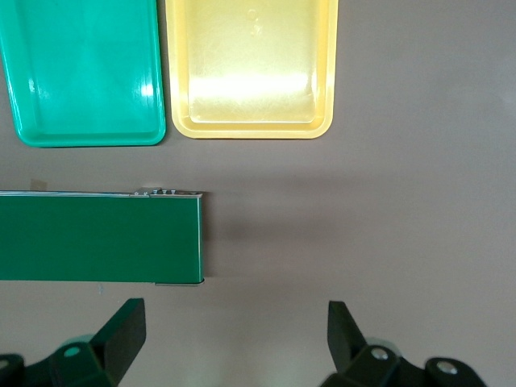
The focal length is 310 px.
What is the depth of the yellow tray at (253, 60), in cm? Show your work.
Physical size ≈ 26.2 cm
Edges: (170, 69), (334, 69)
Size in the image = 334 − 170 = 164 px
Distance from the camera = focal length × physical size ÷ size in the image = 310 × 26.2 ÷ 164 = 49.5 cm
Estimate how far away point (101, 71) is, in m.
0.52
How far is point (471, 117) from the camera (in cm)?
53.8
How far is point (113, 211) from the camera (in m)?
0.50
